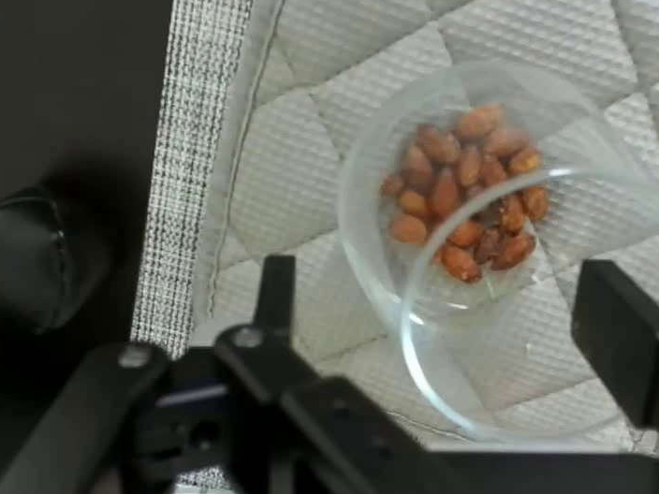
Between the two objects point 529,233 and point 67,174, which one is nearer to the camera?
point 529,233

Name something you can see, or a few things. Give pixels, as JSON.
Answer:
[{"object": "clear glass tumbler", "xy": [500, 296]}]

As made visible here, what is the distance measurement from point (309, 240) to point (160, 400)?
0.17m

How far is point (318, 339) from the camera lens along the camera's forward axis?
297 millimetres

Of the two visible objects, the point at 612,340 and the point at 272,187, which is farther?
the point at 272,187

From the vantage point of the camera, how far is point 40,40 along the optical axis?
0.872 ft

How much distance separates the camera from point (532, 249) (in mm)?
254

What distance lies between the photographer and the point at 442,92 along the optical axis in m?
0.24

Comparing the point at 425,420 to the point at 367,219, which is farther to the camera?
the point at 425,420

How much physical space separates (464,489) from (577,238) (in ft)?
0.66

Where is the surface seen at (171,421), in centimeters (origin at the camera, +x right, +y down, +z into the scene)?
(-2.6, 2.8, 11.2)

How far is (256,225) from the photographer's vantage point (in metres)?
0.28

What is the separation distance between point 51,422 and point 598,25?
21.2 cm

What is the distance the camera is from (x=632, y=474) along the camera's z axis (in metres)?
0.09

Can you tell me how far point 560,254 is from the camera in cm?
26.5

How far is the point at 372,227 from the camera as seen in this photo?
26.2 centimetres

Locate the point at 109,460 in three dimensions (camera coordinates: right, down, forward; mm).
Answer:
(-29, 28, 91)

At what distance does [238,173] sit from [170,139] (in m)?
0.03
